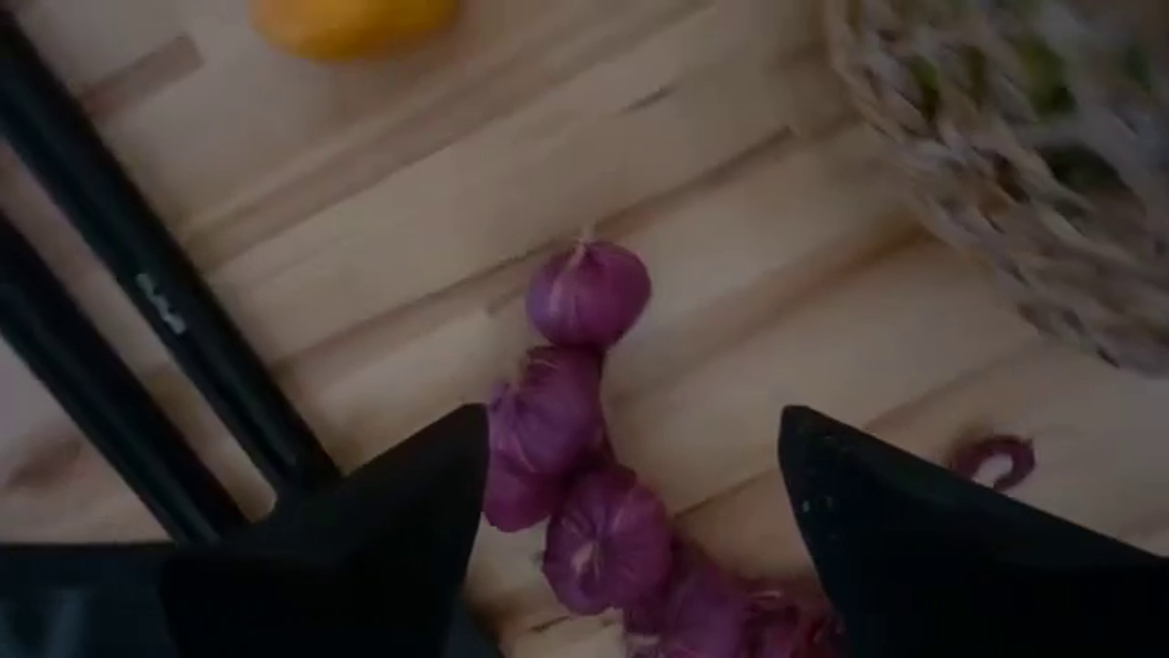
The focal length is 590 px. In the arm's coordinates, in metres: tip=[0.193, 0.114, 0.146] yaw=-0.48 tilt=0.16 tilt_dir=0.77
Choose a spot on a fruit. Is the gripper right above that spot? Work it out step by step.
Fruit: at (331, 30)
Going straight down, the gripper lands at: (602, 326)
Gap right in the image ~ -0.088 m
Gap up in the image ~ 0.101 m
Image right, in the arm's axes = (cos(yaw), sin(yaw)) = (cos(-0.48), sin(-0.48)) = (0.887, -0.462)
Image up, in the arm's axes = (-sin(yaw), cos(yaw)) = (0.462, 0.887)
Move = gap right * image right + gap up * image up = -0.088 * (0.887, -0.462) + 0.101 * (0.462, 0.887) = (-0.031, 0.130) m
Goal = tip + move = (0.193, 0.114) + (-0.031, 0.130) = (0.162, 0.244) m
Distance to move = sqrt((-0.031)**2 + 0.130**2) = 0.134 m
Lined up (within 0.02 m)? 0.134 >= 0.02, so no
